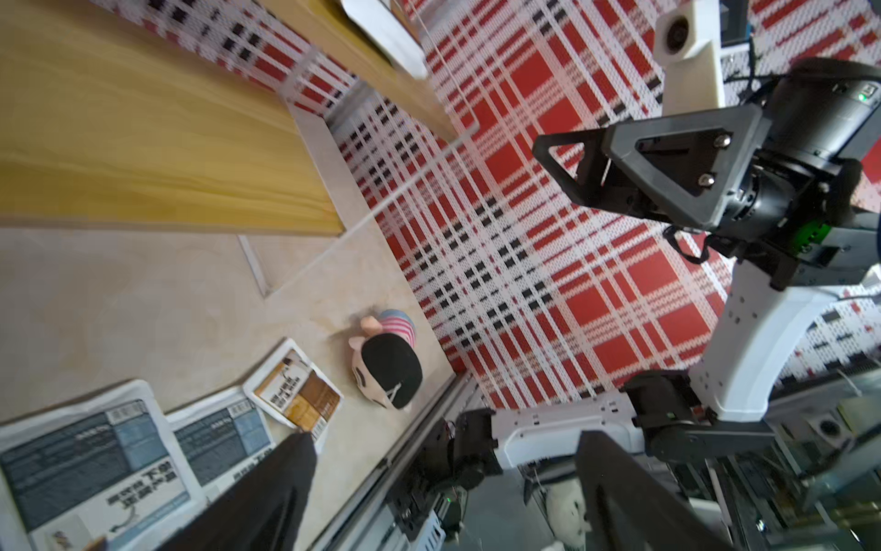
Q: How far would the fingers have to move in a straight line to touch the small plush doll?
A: About 0.379 metres
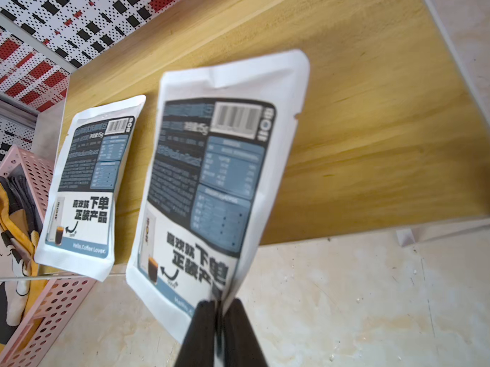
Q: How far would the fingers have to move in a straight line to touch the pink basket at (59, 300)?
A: About 0.371 metres
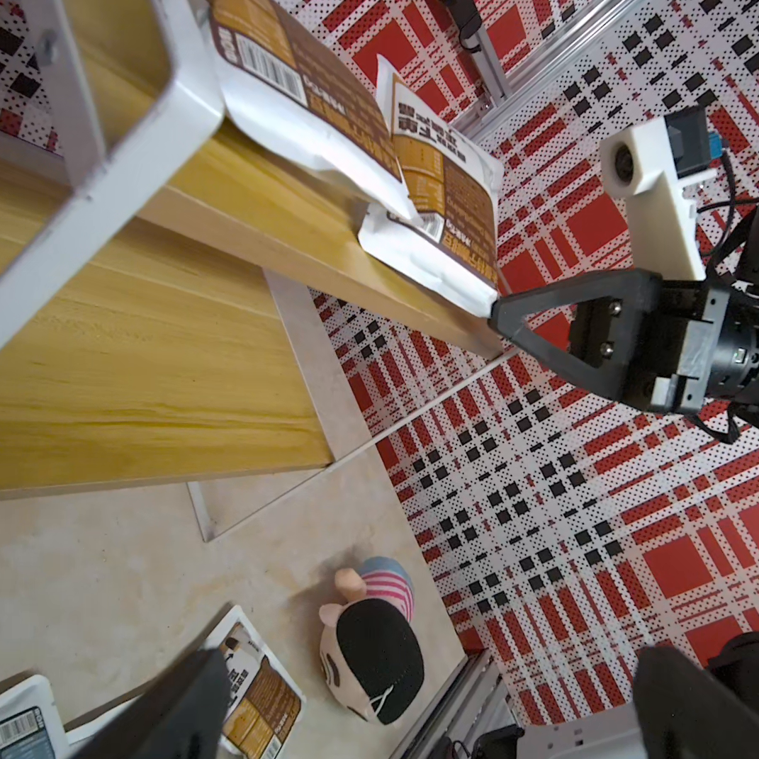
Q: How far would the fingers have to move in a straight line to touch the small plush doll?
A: About 0.420 metres
